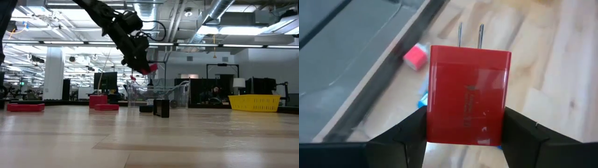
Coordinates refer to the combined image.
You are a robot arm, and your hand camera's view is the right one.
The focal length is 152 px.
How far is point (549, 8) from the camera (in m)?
0.333
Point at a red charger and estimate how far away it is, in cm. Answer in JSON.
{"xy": [468, 93], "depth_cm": 8.3}
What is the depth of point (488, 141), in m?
0.086
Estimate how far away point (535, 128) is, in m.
0.069
